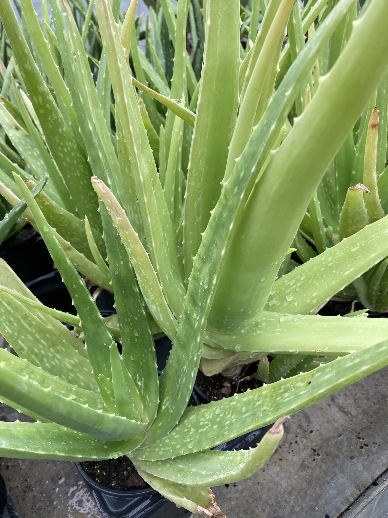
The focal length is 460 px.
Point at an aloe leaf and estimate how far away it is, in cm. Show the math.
Location: (78, 299)
Edge pixels: (16, 175), (108, 400)
Apparent size = √((108 − 16)² + (400 − 175)²) = 243 px
Actual size ≈ 26.0 cm
Depth = focal length × actual size / apparent size = 460 × 26.0 / 243 = 49.2 cm
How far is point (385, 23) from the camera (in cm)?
30.5
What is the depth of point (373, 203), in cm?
66.0
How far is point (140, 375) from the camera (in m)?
0.529
